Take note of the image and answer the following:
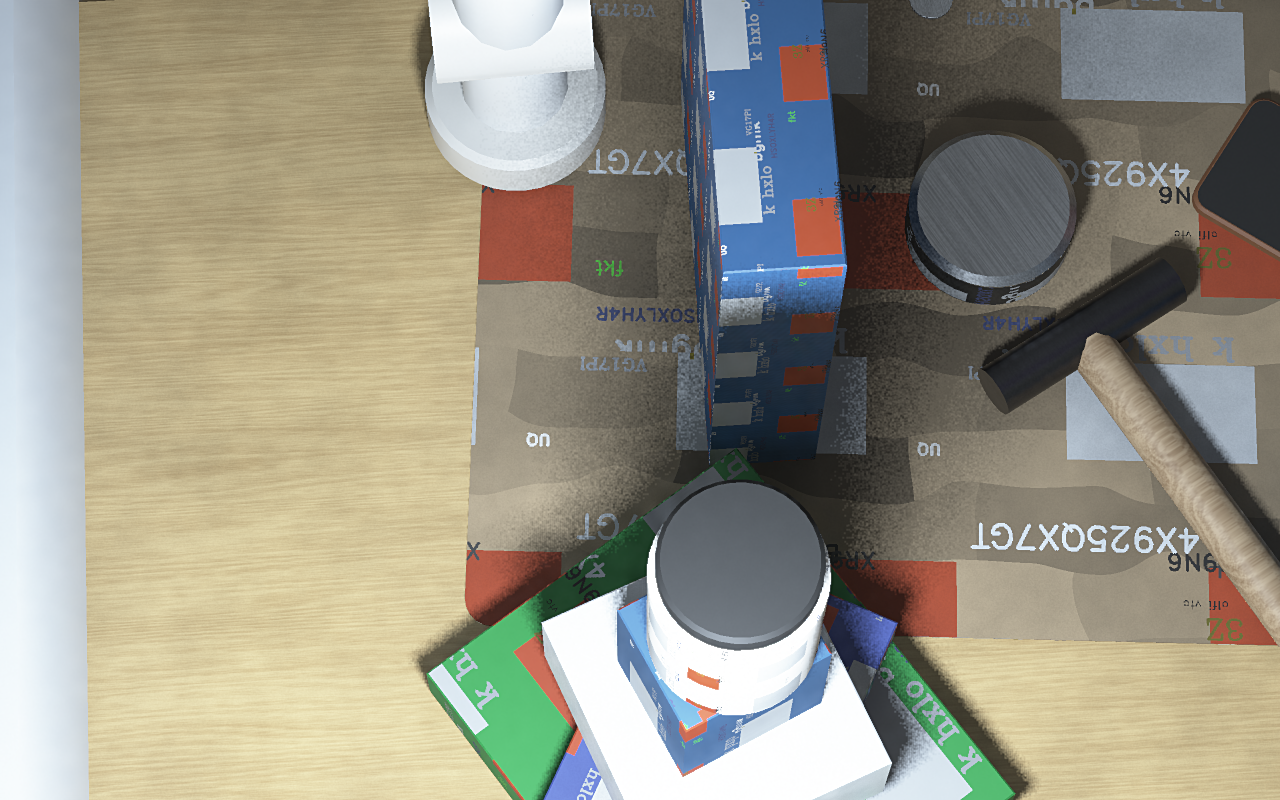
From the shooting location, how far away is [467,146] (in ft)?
5.844

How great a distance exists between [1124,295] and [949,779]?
0.880 ft

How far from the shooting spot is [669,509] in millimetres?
1717

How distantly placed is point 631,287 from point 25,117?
33.3cm

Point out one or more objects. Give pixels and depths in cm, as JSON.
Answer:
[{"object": "can", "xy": [990, 217], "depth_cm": 177.0}, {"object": "box", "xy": [762, 220], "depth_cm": 151.0}]

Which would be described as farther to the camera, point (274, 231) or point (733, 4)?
point (274, 231)

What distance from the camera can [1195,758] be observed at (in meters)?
1.719

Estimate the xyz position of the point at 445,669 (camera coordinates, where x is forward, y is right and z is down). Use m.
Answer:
(1.691, -0.094, 0.130)

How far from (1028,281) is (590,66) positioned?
0.250 m

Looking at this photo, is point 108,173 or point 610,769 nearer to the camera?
point 610,769

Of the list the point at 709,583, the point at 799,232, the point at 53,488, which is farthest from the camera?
the point at 53,488

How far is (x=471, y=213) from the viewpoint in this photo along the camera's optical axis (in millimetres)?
1808

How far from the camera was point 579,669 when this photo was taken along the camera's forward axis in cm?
160.1

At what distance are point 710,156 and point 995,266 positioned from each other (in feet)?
0.857

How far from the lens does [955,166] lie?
177.8 centimetres

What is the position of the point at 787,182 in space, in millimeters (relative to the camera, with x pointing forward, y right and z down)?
(1516, 64, -94)

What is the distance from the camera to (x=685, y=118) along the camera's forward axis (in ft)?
5.868

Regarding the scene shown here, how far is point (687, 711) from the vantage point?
4.925 ft
